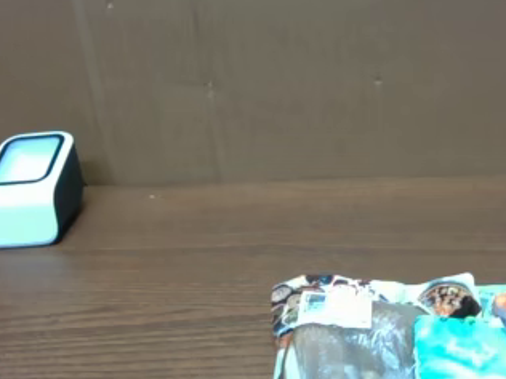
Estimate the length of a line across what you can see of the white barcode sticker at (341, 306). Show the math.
Physical span ≈ 4.7 cm
Edge pixels: (300, 305), (371, 308)
Span in pixels = √((371 - 300)² + (308 - 305)²) = 71 px
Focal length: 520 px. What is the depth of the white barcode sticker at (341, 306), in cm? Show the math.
Distance = focal length × physical span / span in pixels = 520 × 4.7 / 71 = 34.4 cm
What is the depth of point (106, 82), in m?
0.63
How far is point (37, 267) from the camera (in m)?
0.51
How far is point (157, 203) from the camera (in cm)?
61.8
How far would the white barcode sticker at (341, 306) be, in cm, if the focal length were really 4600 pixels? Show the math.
Distance = focal length × physical span / span in pixels = 4600 × 4.7 / 71 = 304.5 cm
